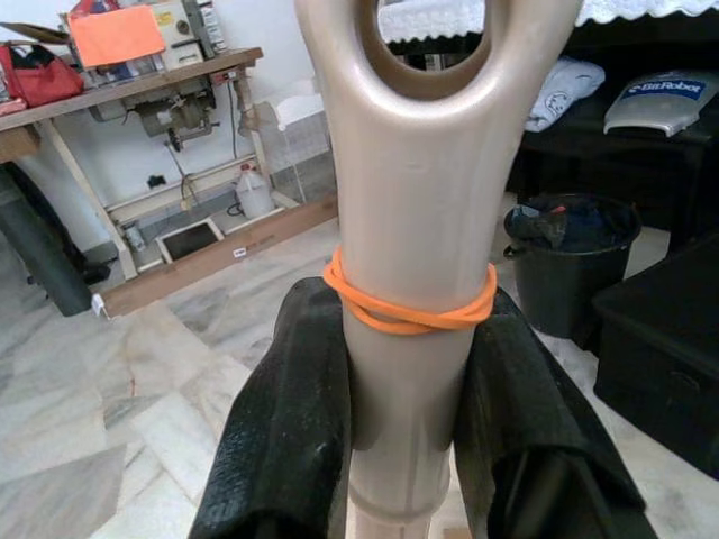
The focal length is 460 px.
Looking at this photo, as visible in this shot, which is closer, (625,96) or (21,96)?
(625,96)

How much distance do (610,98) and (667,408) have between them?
67.7 centimetres

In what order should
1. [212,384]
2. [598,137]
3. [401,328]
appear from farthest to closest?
[212,384], [598,137], [401,328]

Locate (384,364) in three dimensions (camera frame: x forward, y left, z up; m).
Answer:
(0.070, -0.004, -0.015)

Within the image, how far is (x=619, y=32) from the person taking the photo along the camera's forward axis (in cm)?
94.2

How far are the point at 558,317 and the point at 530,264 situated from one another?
0.492ft

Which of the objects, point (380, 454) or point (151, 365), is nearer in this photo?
point (380, 454)

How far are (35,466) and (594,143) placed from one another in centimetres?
148.4

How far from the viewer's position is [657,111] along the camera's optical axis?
89.8 cm

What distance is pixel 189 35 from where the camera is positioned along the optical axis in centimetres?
156.2

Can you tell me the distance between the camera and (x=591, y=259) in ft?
3.006

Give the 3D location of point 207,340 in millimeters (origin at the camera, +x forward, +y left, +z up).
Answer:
(1366, 462, -219)

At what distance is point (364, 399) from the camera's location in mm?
71

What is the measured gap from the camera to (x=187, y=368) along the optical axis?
127.6cm

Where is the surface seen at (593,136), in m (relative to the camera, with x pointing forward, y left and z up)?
(0.970, -0.496, 0.280)

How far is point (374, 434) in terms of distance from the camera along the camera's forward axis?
68mm

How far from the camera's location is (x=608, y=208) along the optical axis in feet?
3.340

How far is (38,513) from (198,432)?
35.0cm

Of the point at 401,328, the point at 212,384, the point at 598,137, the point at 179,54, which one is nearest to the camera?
the point at 401,328

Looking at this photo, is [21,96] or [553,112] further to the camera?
[21,96]

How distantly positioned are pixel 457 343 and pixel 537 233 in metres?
1.018

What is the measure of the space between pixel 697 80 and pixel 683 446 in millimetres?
715

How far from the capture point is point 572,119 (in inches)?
40.70
